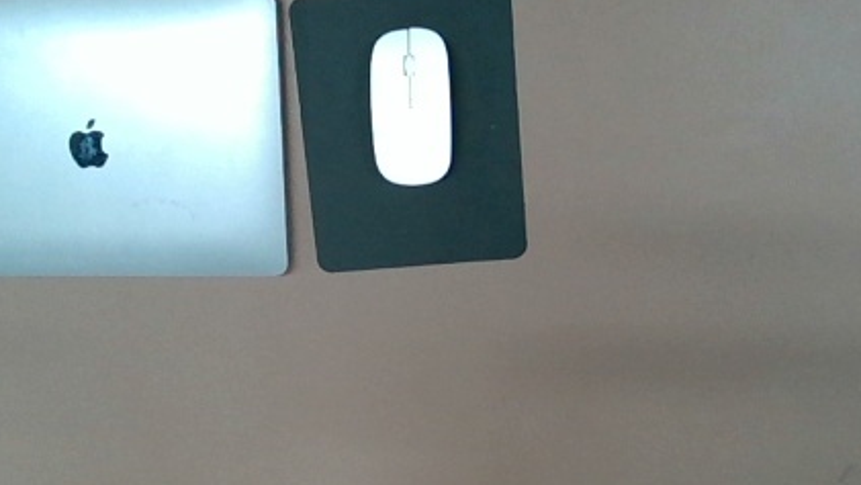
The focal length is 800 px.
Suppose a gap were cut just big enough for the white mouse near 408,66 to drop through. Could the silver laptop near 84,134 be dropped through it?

no

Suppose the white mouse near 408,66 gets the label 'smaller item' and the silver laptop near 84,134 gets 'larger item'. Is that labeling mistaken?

no

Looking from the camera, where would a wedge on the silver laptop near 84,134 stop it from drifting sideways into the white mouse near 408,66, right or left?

right

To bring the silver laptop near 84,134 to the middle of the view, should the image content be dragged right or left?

right

